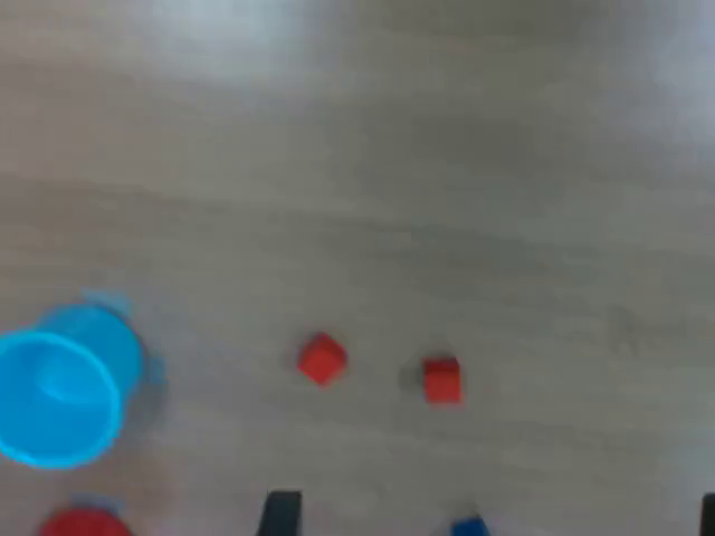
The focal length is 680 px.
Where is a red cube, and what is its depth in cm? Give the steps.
Position in the image: (324, 357)
Edge pixels: (307, 374), (337, 343)
Size in the image = √((337 − 307)² + (374 − 343)²) = 43 px
True size ≈ 3.2 cm
Distance = focal length × true size ÷ size in the image = 680 × 3.2 ÷ 43 = 50.6 cm
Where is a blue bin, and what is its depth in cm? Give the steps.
Position in the image: (70, 371)
Edge pixels: (72, 305), (72, 466)
Size in the image = 466 − 305 = 161 px
True size ≈ 10.9 cm
Distance = focal length × true size ÷ size in the image = 680 × 10.9 ÷ 161 = 46.0 cm
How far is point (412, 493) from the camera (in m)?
0.549
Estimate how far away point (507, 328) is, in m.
0.504
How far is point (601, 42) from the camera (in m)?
0.442
